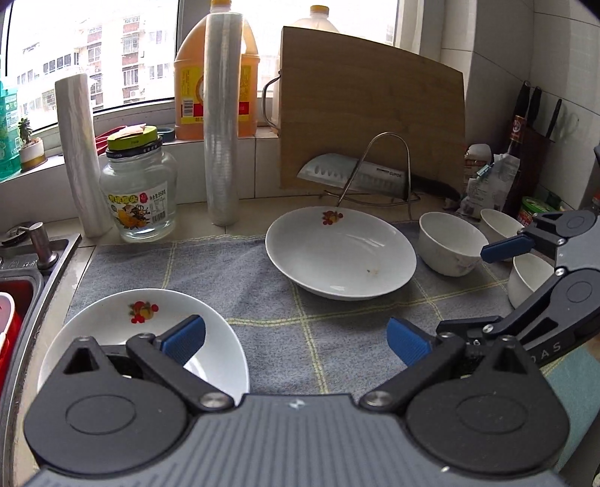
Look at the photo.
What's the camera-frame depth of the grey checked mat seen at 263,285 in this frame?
30.6 centimetres
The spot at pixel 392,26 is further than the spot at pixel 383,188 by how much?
7.4 centimetres
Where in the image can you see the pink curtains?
The camera can't see the pink curtains from here.
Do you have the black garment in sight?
No
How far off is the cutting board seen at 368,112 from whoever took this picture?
37.9 centimetres
